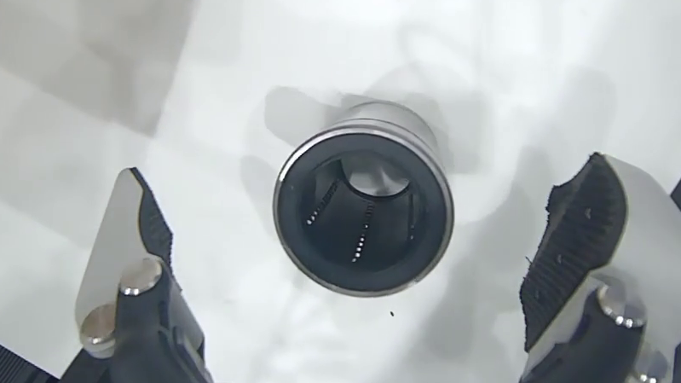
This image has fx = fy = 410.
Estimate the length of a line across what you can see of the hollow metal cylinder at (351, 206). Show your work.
Actual span ≈ 5.0 cm
Opposite edges: (277, 229), (445, 177)
Apparent span = √((445 − 277)² + (229 − 177)²) = 176 px
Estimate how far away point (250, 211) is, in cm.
19.6
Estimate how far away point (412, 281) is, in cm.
11.9
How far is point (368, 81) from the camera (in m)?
0.175
